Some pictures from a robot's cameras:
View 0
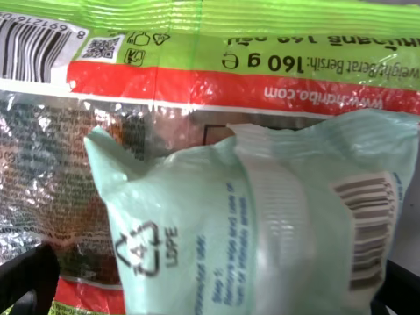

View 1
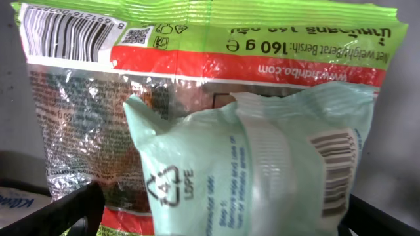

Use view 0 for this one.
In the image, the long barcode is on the right.
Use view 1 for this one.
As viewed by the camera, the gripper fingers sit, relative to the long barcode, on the left.
